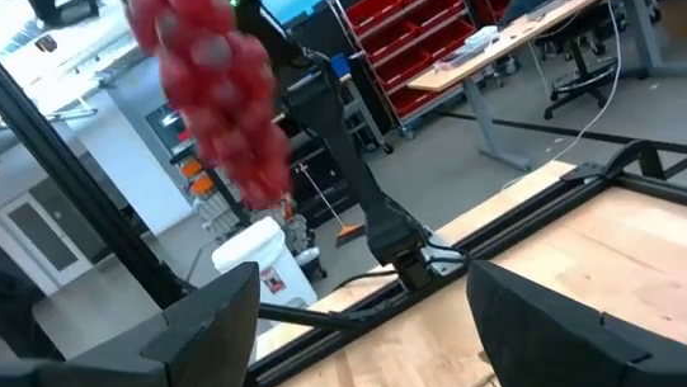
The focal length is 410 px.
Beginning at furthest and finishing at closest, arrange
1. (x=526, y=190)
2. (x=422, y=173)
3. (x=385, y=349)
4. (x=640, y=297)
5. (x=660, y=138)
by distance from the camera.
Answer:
(x=422, y=173) → (x=660, y=138) → (x=526, y=190) → (x=385, y=349) → (x=640, y=297)

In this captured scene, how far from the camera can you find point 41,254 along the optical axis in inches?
185.33

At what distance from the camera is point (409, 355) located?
0.61m

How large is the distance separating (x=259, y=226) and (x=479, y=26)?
10.977 feet

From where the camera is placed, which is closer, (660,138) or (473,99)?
(660,138)

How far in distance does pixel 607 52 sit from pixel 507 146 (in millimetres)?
1086

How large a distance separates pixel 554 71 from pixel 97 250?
5245mm

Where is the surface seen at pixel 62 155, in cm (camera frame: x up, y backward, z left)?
(5.3, -55.5, 39.3)

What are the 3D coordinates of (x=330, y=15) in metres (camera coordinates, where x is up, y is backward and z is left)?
(1.864, -4.369, 0.141)

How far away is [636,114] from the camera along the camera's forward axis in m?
2.57

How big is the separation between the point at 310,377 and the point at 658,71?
323.7 centimetres

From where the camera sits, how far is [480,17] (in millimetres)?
4383

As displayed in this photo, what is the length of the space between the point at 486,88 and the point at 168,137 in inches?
149.35

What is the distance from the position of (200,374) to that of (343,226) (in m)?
3.29

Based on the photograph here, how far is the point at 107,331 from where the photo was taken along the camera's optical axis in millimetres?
3656

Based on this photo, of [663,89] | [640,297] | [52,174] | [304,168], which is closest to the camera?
[640,297]

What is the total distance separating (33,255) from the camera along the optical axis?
184.16 inches

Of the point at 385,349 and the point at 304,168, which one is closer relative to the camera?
the point at 385,349

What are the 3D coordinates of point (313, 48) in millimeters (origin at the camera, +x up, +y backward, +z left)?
(1527, -4383, 329)

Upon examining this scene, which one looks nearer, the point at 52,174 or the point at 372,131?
the point at 52,174

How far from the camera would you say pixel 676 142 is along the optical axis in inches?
84.33

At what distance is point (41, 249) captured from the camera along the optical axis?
4.70 m

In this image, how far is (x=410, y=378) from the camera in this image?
56.8 centimetres
